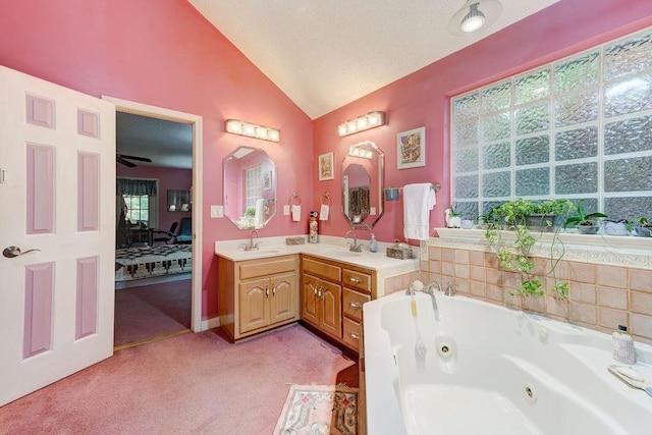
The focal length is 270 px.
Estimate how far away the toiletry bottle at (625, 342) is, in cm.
124.6
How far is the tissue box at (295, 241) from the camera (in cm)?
324.7
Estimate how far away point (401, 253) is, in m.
2.35
